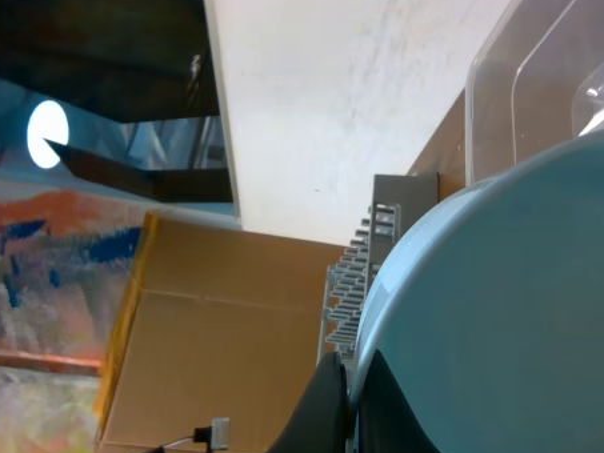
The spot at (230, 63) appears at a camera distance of 65.7 cm.
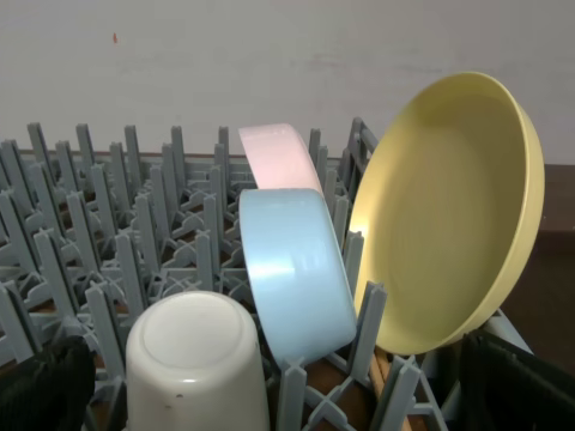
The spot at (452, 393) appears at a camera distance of 24.0 cm.
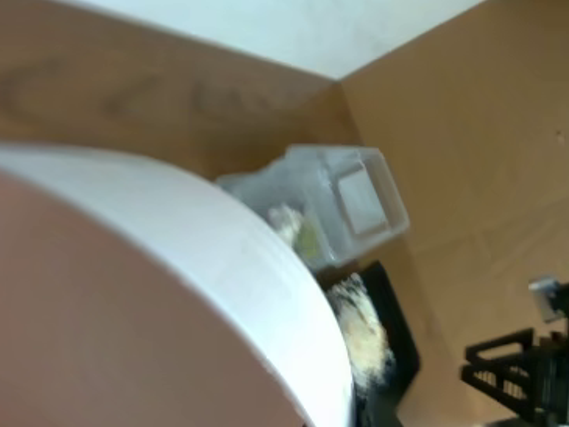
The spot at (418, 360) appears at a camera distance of 77.2 cm.
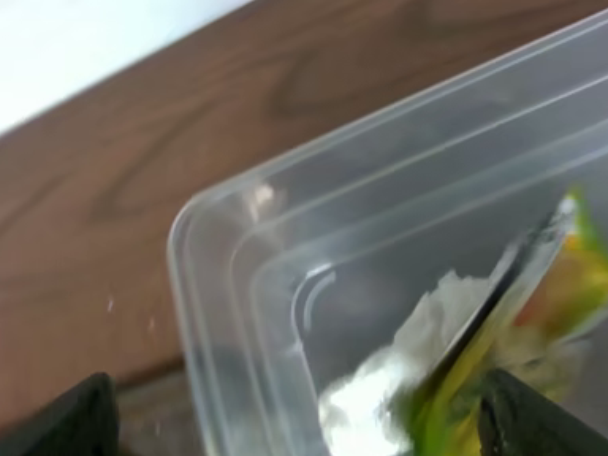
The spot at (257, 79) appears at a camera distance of 33.0 cm.
